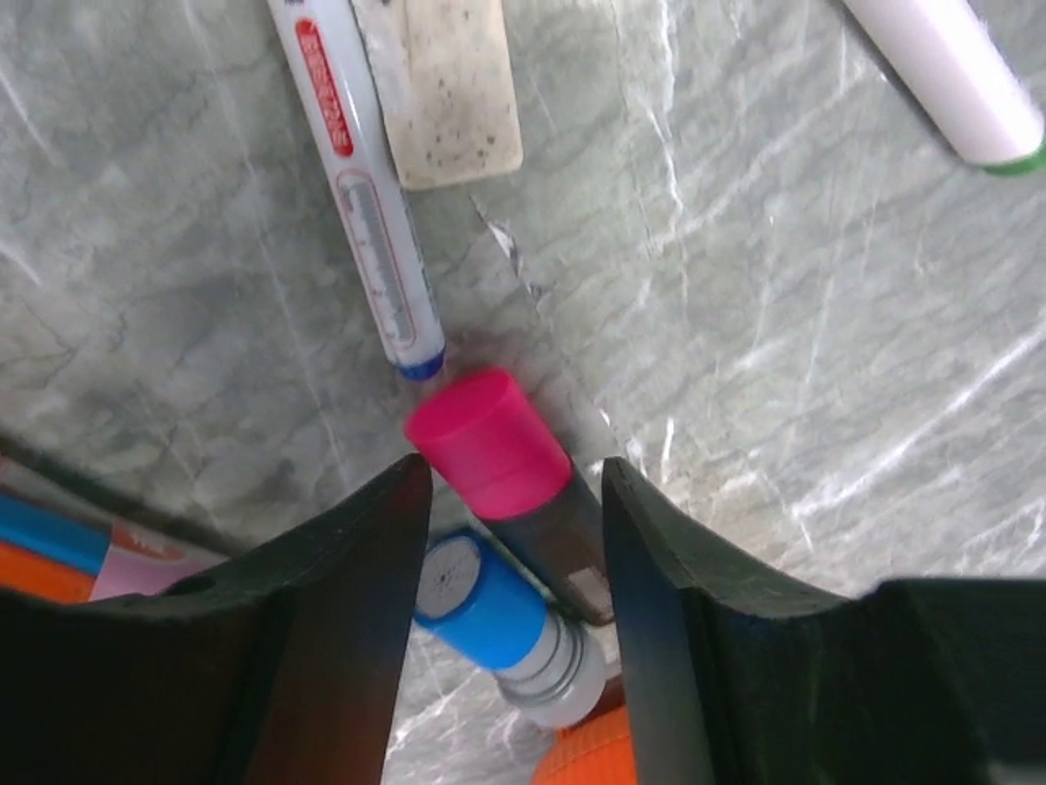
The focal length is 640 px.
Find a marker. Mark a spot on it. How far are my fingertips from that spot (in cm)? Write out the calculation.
Where the fingertips would meet: at (512, 468), depth ≈ 14.9 cm
Marker: at (321, 40), depth ≈ 8.7 cm
Forward = object depth − fingertip depth = 8.7 − 14.9 = -6.2 cm
Right of the fingertips ≈ -2.4 cm
Down from the fingertips ≈ -6.6 cm
Distance = √(forward² + right² + down²) = √((-6.2)² + (-2.4)² + (-6.6)²) = 9.4 cm
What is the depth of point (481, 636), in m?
0.17
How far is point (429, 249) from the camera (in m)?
0.12
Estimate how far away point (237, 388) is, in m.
0.14
